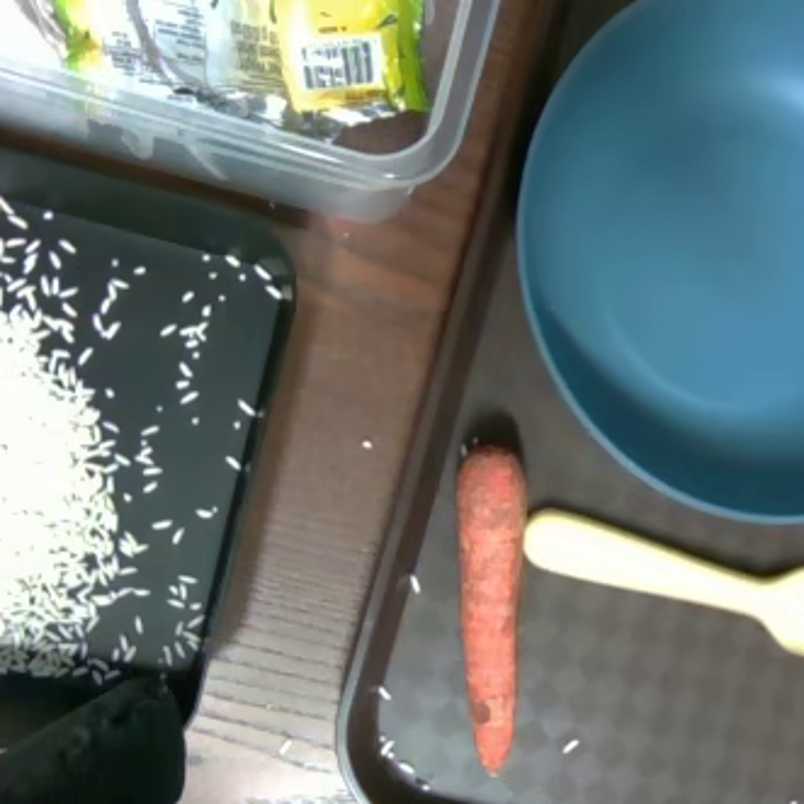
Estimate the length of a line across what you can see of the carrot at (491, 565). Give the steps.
Physical size: about 12.8 cm
Edge pixels: (491, 448), (491, 773)
Size in pixels = 773 - 448 = 325 px
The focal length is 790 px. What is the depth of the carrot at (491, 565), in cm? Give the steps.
Distance from the camera = focal length * physical size / size in pixels = 790 * 12.8 / 325 = 31.1 cm
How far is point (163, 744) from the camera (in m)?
0.093
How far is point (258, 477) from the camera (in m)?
0.302
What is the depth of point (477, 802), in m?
0.318
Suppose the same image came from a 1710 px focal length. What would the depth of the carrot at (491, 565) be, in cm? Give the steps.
Distance from the camera = focal length * physical size / size in pixels = 1710 * 12.8 / 325 = 67.3 cm
